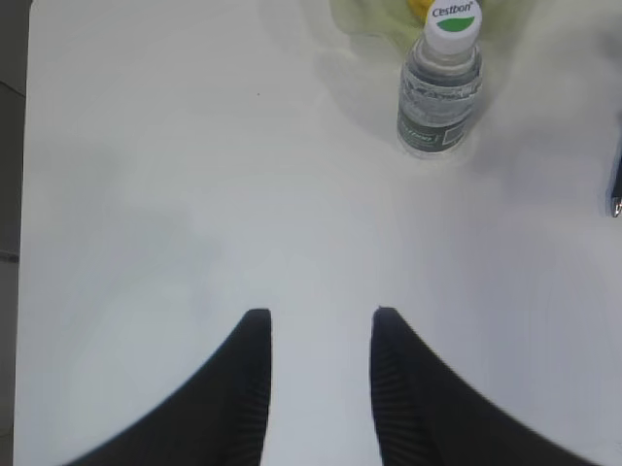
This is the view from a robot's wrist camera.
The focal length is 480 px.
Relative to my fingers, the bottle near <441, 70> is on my right.
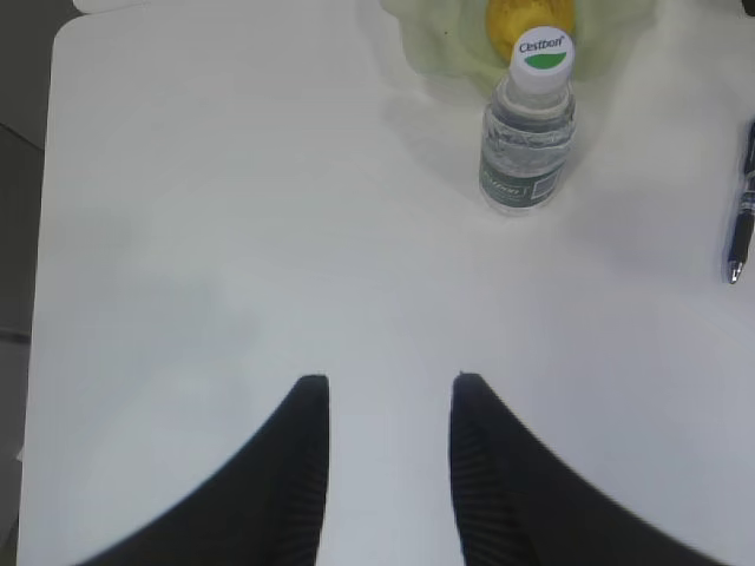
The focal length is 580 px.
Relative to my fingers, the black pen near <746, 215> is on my right.
